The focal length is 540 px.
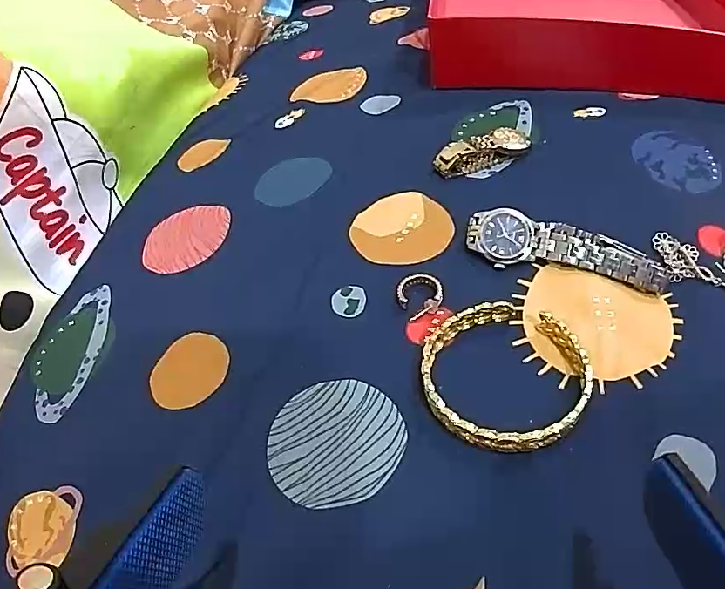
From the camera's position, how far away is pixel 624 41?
0.861ft

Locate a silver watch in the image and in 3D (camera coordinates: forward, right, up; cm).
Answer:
[559,250], at (20.6, 8.0, 1.8)

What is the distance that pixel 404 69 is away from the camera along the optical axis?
0.344 meters

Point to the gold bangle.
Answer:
[507,376]

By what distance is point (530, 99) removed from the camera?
0.967ft

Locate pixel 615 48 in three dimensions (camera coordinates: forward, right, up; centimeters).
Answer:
(26.8, 14.6, 14.8)

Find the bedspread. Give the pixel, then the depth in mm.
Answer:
[281,228], 249 mm

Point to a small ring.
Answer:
(420, 289)

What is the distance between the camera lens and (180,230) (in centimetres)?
26.2

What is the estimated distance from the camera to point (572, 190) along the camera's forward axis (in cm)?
23.8

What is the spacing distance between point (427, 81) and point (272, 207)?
0.143 meters

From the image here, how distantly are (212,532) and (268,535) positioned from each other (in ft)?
0.065

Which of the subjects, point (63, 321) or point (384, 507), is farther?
point (63, 321)

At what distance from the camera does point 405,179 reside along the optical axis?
260 millimetres

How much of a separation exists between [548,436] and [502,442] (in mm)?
15

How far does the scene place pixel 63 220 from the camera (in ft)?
0.871

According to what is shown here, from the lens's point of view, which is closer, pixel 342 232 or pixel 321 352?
pixel 321 352

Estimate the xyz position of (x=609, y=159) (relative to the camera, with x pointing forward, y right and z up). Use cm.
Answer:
(24.9, 12.6, 7.1)

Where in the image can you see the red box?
(603, 58)

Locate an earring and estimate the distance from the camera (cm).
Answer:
(690, 259), 19.7 cm

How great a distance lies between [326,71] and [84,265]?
212mm

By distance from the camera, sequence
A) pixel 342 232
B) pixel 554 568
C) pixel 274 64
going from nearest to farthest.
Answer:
pixel 554 568 → pixel 342 232 → pixel 274 64

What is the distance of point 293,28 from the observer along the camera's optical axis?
0.447 m
